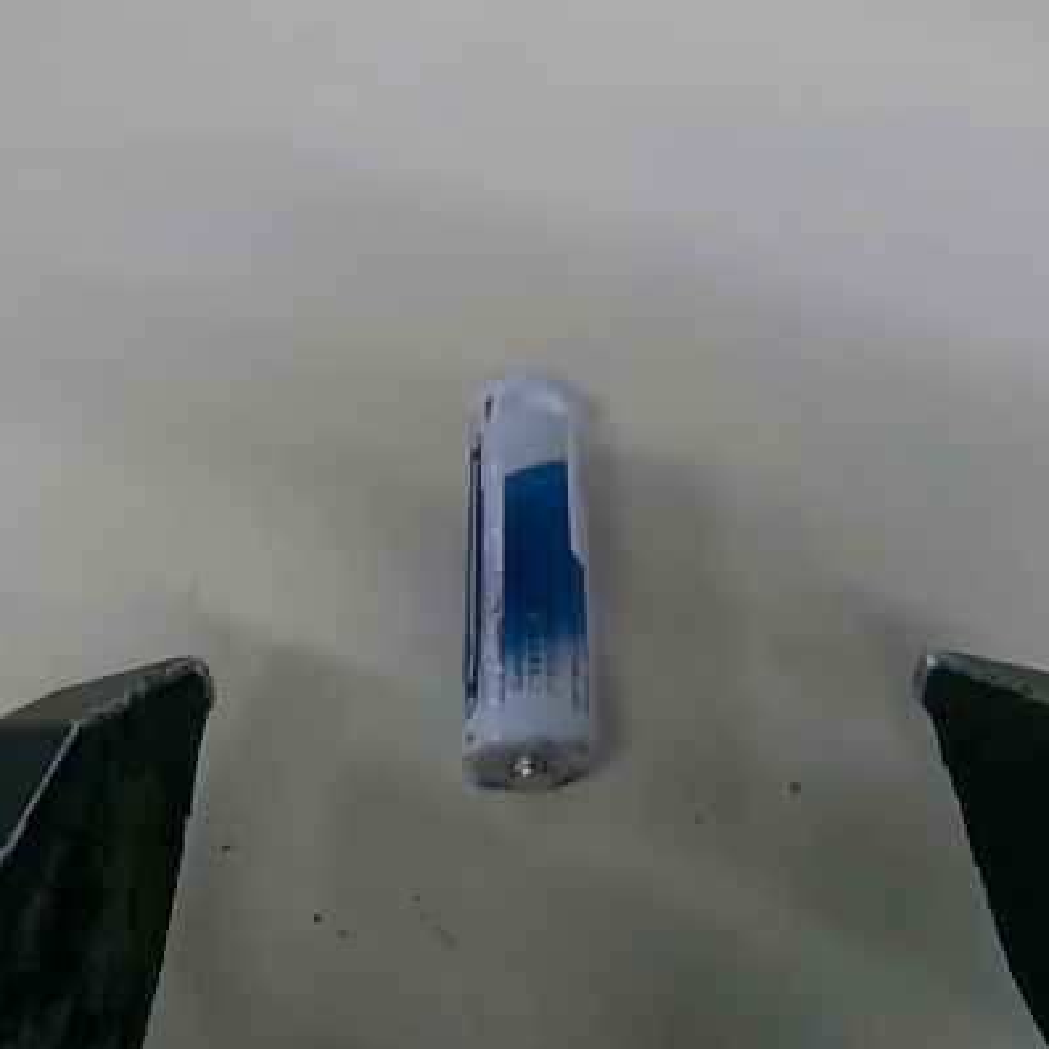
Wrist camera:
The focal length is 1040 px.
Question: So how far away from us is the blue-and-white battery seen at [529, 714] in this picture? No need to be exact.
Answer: Somewhere near 0.10 meters.

